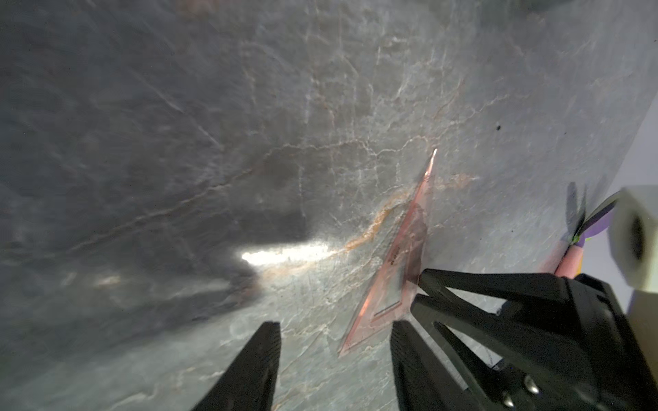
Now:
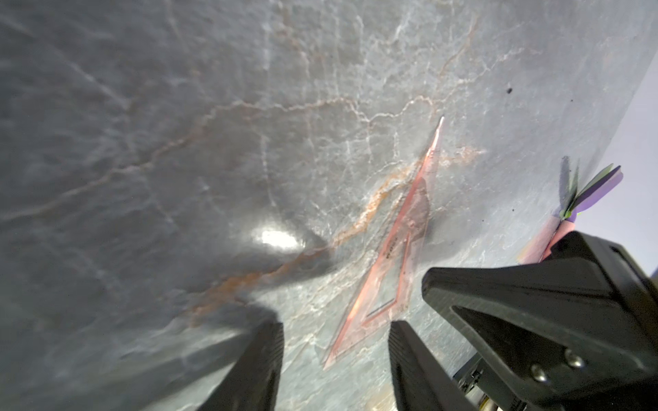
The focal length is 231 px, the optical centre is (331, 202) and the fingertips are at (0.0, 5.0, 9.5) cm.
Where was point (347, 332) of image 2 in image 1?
[358, 327]
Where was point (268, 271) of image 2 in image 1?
[296, 266]
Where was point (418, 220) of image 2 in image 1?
[417, 234]
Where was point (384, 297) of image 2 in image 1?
[389, 299]
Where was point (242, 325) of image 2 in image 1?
[274, 307]
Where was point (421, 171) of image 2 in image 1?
[419, 193]
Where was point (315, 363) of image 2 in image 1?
[326, 352]
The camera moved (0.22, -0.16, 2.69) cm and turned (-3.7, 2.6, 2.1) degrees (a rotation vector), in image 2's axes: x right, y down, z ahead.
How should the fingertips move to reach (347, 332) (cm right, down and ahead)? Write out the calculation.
Match in image 1: (358, 327)
Lens distortion: small
Without the rotation = (358, 327) rotated by (3.7, -2.6, -2.1) degrees = (351, 307)
Shift in y = 307 - 332 = -25 px
Pixels from centre = 307 - 202 = 105 px
Depth = (focal length × move down - pixels from centre × move ahead) / shift = (231 × (-0.16) - 105 × 2.69) / (-25) = (-36.96 - 282.45) / (-25) = -319.41 / (-25) = 12.8 cm
Right of the camera ≈ 0.9 cm
Down from the camera ≈ 6.8 cm
Offset = (right, down, depth) - fingertips = (0.9, 6.8, 12.8) - (0.0, 5.0, 9.5) = (0.9, 1.8, 3.3) cm
Is that point where the fingertips would close? no
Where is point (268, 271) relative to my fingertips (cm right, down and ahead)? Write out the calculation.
Match in image 1: (296, 266)
Lens distortion: small
Without the rotation = (296, 266) rotated by (3.7, -2.6, -2.1) degrees = (288, 252)
Shift in x = 288 - 268 = 20 px
Pixels from centre = 288 - 331 = -43 px
Depth = (focal length × move right - pixels from centre × move ahead) / shift = (231 × 0.22 - (-43) × 2.69) / 20 = (50.82 - (-115.67)) / 20 = 166.49 / 20 = 8.3 cm
Right of the camera ≈ -2.2 cm
Down from the camera ≈ 2.3 cm
Offset = (right, down, depth) - fingertips = (-2.2, 2.3, 8.3) - (0.0, 5.0, 9.5) = (-2.2, -2.7, -1.2) cm
Is that point where the fingertips would close? no
